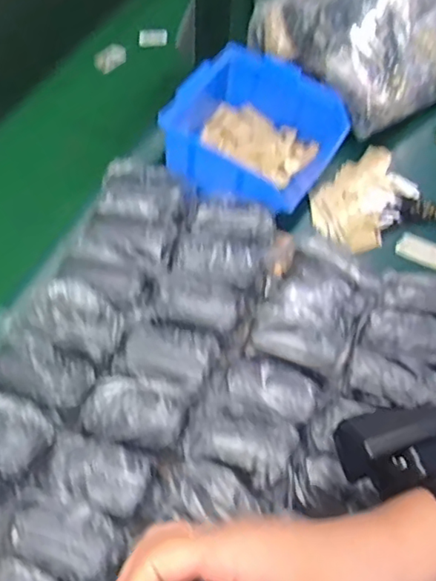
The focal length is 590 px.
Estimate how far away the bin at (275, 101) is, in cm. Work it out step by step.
Endpoints: (181, 83), (321, 174)
Real size: about 15.2 cm
Size in pixels = sqrt((321 - 181)^2 + (174 - 83)^2) = 167 px
Distance = focal length * real size / size in pixels = 590 * 15.2 / 167 = 53.7 cm
